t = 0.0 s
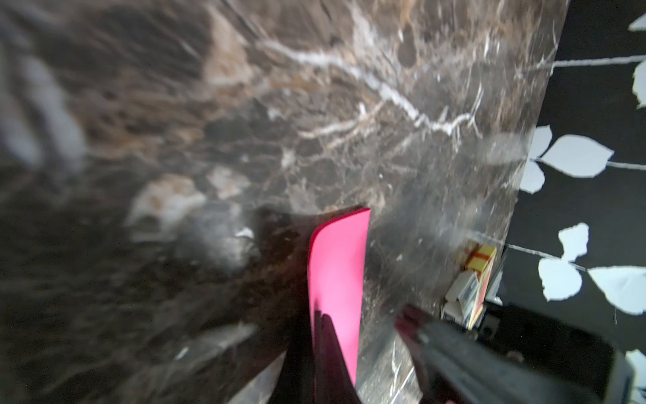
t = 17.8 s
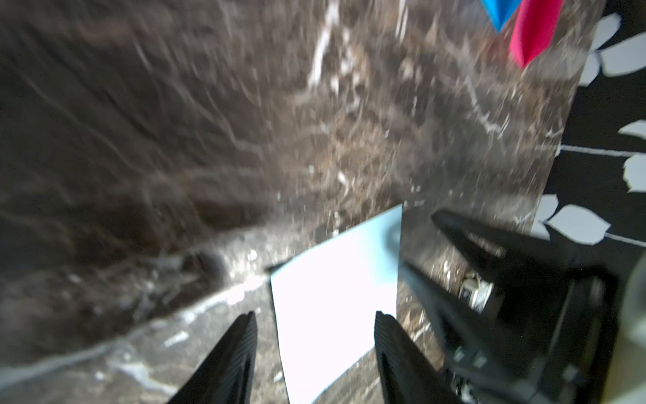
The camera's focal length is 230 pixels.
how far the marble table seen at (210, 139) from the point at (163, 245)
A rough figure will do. 43 mm.
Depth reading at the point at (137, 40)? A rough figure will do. 71 mm.
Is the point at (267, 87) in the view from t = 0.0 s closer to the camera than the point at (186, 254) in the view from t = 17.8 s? Yes.
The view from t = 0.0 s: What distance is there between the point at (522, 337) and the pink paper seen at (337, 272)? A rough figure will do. 114 mm.
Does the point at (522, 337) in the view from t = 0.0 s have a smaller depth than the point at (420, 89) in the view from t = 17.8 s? Yes.
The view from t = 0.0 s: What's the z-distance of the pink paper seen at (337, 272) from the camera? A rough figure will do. 103 mm.
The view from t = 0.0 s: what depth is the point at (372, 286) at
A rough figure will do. 133 mm.
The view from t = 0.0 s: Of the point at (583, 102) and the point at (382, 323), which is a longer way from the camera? The point at (583, 102).
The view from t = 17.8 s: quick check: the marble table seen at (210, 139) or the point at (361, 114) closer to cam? The marble table seen at (210, 139).
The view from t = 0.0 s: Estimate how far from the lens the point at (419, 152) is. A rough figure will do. 135 mm.
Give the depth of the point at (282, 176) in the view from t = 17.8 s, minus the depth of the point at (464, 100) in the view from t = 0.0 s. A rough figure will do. -52 mm.
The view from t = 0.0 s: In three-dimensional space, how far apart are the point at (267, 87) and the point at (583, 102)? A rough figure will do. 670 mm.
